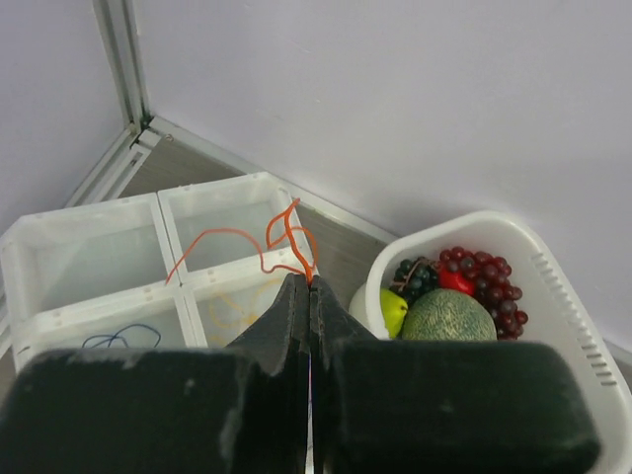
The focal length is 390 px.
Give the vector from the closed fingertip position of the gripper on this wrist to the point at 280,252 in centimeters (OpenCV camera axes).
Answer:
(-4.2, -0.2, 34.0)

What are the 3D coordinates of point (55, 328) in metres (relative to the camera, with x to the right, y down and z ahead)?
(-0.266, 0.091, 0.391)

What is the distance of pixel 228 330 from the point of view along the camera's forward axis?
50.8cm

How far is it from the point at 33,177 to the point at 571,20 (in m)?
0.569

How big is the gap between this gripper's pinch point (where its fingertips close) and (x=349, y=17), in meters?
0.318

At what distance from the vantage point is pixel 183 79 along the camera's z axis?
0.523m

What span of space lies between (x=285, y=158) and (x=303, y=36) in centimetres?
21.2

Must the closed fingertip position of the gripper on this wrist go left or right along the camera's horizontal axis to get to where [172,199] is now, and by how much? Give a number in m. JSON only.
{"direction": "left", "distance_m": 0.177}

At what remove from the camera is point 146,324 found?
0.475 meters

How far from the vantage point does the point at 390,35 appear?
36.7 cm

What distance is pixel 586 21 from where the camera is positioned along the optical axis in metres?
0.301

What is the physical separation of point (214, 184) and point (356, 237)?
24.0 cm

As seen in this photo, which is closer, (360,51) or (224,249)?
(360,51)

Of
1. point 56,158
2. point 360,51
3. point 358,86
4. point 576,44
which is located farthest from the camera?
point 56,158

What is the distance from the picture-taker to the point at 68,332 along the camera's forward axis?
1.358ft

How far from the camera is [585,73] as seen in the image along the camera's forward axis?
0.333 metres

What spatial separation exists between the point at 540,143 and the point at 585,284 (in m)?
0.304

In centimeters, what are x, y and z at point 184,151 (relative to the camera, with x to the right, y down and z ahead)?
(-20.5, -13.5, 59.6)

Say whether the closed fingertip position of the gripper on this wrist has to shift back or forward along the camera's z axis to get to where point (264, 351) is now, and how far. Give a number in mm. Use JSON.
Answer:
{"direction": "back", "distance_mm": 70}

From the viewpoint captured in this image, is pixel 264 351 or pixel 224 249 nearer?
pixel 264 351

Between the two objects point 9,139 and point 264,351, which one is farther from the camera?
point 9,139

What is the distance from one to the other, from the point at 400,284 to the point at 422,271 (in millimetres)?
35

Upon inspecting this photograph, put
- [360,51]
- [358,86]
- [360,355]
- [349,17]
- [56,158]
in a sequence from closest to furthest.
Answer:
[360,355] → [349,17] → [360,51] → [358,86] → [56,158]

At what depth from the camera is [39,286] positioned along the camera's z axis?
0.457m

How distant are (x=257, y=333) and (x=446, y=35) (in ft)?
1.168

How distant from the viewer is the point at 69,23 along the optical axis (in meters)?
0.395

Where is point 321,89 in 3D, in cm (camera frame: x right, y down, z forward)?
(0.5, -17.5, 45.3)
